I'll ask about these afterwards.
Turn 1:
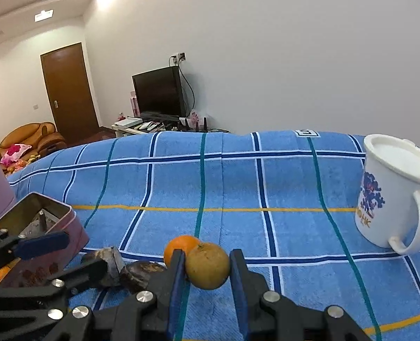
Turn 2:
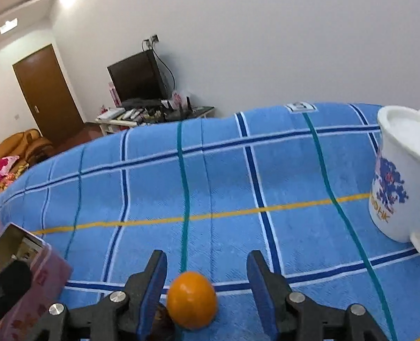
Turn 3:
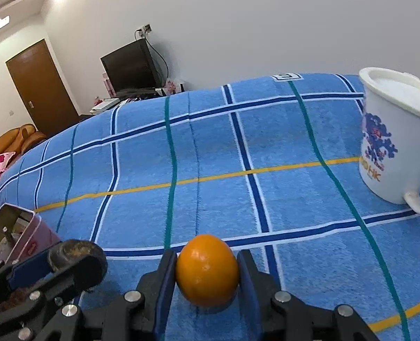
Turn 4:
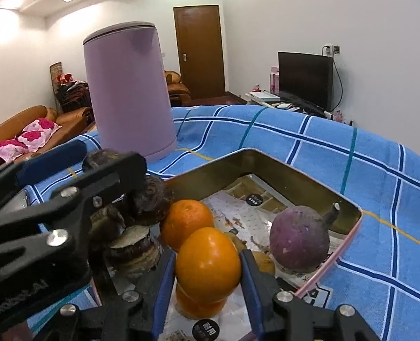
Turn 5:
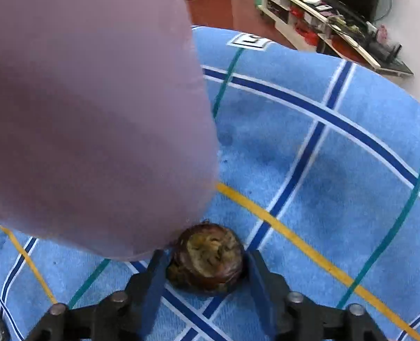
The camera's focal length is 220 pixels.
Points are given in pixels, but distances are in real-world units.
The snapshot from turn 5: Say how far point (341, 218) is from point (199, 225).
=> 0.086 m
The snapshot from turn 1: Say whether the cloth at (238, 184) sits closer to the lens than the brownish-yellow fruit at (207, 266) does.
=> no
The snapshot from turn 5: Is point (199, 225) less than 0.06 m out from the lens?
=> no
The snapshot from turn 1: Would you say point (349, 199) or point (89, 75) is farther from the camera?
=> point (89, 75)
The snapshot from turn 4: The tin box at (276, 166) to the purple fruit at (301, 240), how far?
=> 0.104 m
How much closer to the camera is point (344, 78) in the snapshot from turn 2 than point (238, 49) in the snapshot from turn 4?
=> 2.429 m
